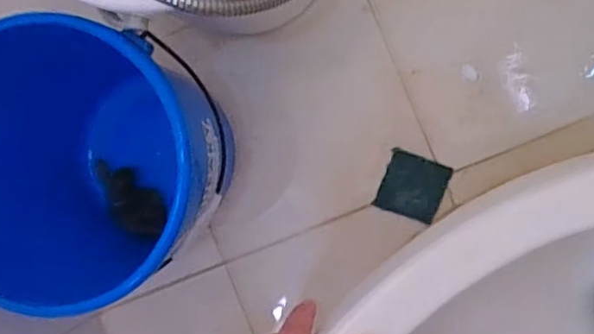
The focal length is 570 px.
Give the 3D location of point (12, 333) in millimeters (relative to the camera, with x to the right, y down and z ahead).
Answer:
(-301, 177, 623)

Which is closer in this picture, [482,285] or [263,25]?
[482,285]

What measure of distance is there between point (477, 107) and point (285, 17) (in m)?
0.256

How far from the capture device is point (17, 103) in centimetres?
59.3

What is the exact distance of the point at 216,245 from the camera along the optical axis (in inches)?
29.45

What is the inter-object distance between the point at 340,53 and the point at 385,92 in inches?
2.95

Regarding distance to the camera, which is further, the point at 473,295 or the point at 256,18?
the point at 256,18

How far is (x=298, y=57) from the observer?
2.334 ft

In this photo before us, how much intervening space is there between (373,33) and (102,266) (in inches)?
17.42

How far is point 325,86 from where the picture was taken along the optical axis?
713 mm

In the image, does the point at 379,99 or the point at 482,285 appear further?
the point at 379,99

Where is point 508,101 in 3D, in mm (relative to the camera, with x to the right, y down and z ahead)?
(252, -78, 660)

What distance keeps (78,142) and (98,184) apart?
6.0 centimetres

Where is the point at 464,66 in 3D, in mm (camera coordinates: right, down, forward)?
(205, -122, 675)

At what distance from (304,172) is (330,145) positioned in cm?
4.9

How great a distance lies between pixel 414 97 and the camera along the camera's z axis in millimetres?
689

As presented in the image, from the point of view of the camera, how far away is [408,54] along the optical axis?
689mm

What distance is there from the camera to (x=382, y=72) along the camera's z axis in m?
0.696

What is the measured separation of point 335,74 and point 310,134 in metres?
0.082

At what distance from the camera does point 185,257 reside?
0.744 metres

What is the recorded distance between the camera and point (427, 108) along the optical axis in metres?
0.687
